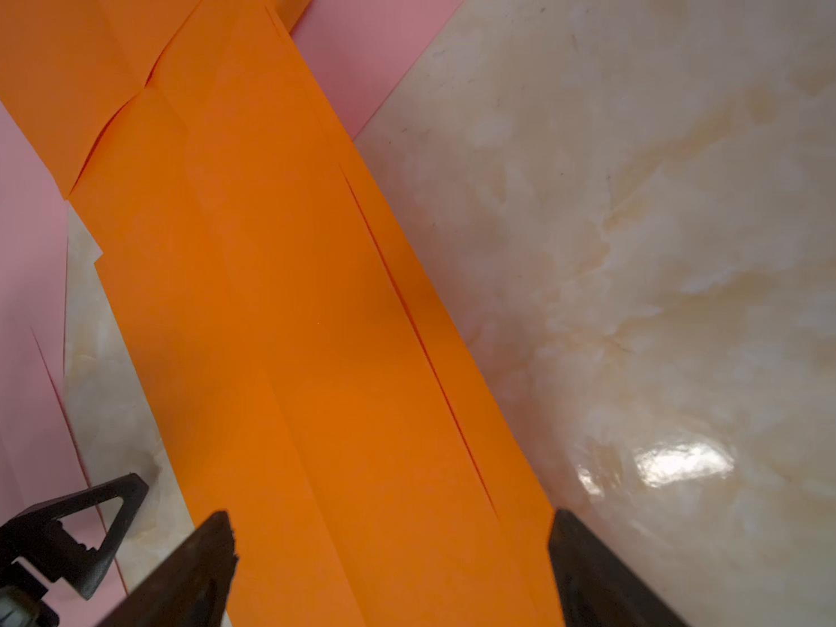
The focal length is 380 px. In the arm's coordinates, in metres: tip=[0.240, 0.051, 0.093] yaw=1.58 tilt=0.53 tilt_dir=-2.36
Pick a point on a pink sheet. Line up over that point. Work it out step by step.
Pink sheet: pixel (363, 40)
Spot straight below the gripper: (456, 435)
Gap right in the picture ≈ -0.047 m
Gap up in the picture ≈ 0.161 m
Picture right, in the arm's axes = (cos(yaw), sin(yaw)) = (cos(1.58), sin(1.58)) = (-0.009, 1.000)
Picture up, in the arm's axes = (-sin(yaw), cos(yaw)) = (-1.000, -0.009)
Move = gap right * picture right + gap up * picture up = -0.047 * (-0.009, 1.000) + 0.161 * (-1.000, -0.009) = (-0.161, -0.048) m
New position = tip + move = (0.240, 0.051) + (-0.161, -0.048) = (0.079, 0.003) m
Length of the move = sqrt((-0.161)^2 + (-0.048)^2) = 0.168 m
Lined up before moving (within 0.02 m)? 0.168 >= 0.02, so no
